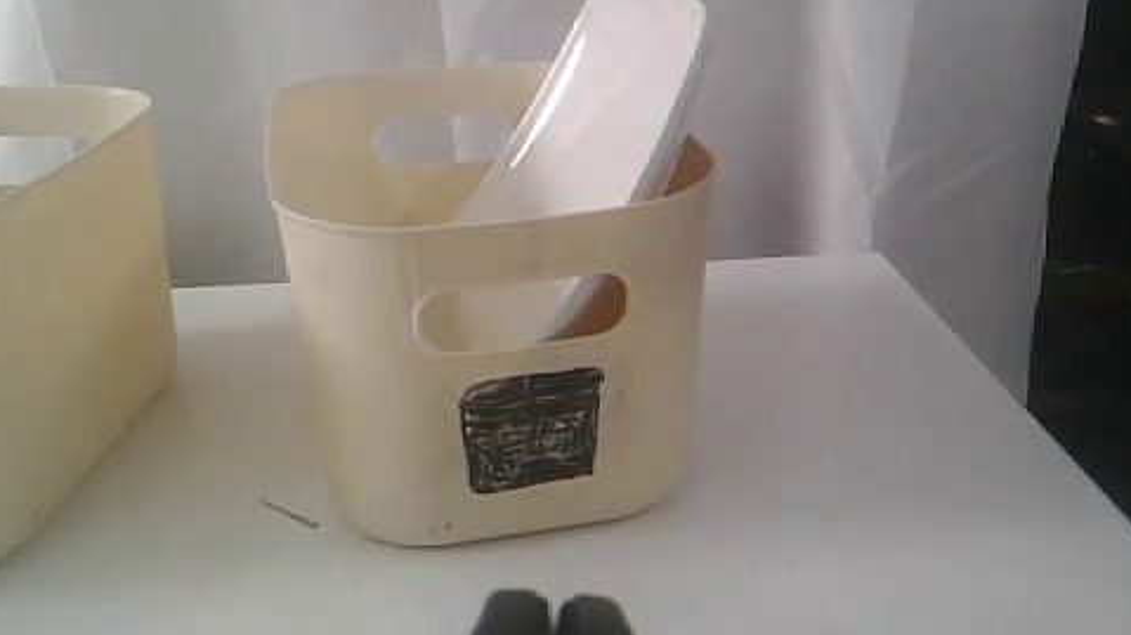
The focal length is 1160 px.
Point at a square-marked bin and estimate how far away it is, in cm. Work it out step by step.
Pixel: (456, 437)
Edge pixels: (300, 318), (703, 284)
Apparent span = √((703 - 300)² + (318 - 284)²) = 404 px
Real span ≈ 15.1 cm
Depth = focal length × real span / apparent span = 1160 × 15.1 / 404 = 43.4 cm
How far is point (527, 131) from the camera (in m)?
0.611
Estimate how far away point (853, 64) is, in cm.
73.8
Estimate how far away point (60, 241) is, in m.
0.467
